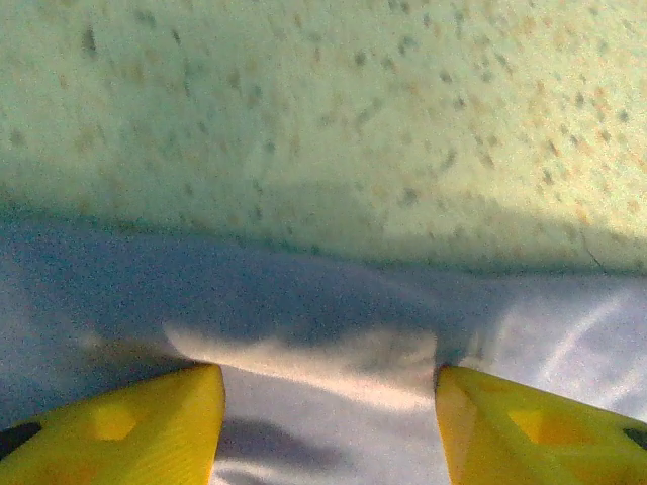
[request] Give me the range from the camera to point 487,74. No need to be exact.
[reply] 9 cm
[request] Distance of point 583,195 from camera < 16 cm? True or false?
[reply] true
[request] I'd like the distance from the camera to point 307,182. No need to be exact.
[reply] 9 cm
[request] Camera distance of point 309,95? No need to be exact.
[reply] 8 cm
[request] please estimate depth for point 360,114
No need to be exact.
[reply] 8 cm
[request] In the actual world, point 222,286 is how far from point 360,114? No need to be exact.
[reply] 5 cm
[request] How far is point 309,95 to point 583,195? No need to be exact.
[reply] 8 cm
